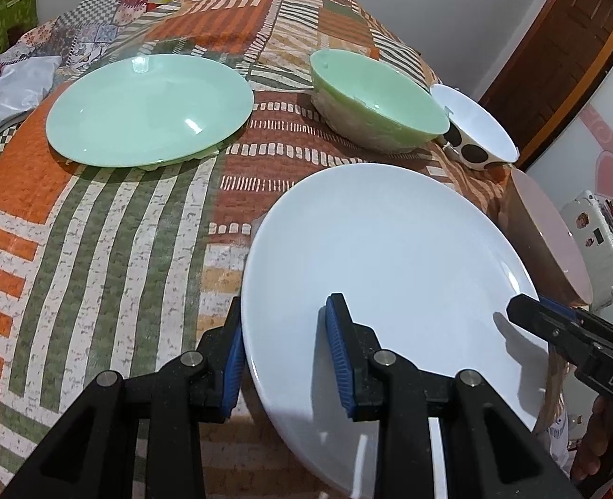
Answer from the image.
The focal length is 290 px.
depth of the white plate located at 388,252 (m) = 0.16
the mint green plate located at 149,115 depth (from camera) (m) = 0.19
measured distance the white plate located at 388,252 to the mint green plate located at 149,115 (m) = 0.21
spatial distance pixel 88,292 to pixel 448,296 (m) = 0.20
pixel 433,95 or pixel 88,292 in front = pixel 88,292
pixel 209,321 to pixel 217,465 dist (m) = 0.07
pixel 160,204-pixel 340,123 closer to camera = pixel 160,204
